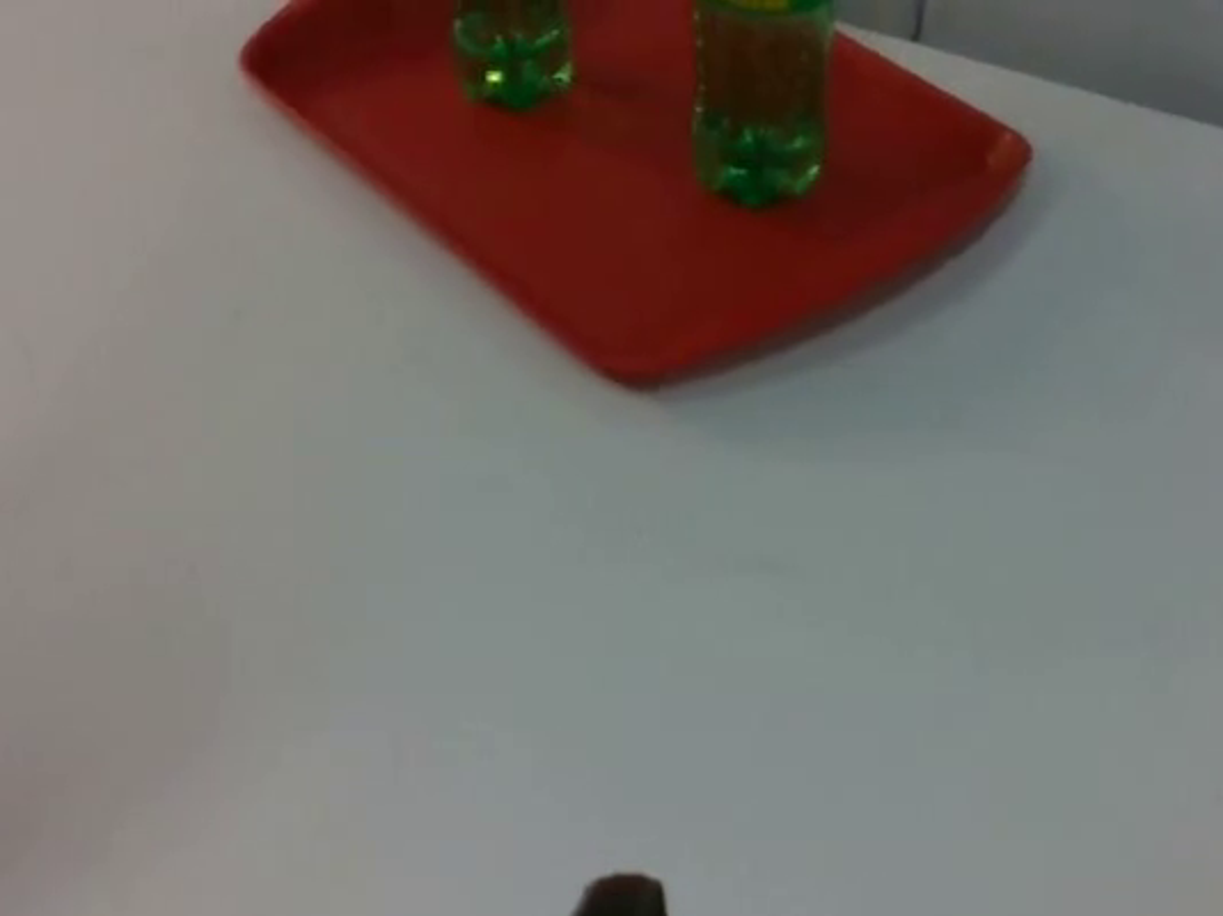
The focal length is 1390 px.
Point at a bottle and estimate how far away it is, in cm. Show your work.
Pixel: (761, 44)
Edges: (697, 101), (825, 103)
Span in the image = √((825 − 697)² + (103 − 101)²) = 128 px
Actual span ≈ 5.8 cm
Depth = focal length × actual span ÷ span in the image = 1390 × 5.8 ÷ 128 = 63.0 cm
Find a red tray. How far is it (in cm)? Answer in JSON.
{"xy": [573, 202], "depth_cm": 66.6}
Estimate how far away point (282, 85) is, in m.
0.732
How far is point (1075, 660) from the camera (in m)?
0.488
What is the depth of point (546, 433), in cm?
56.8
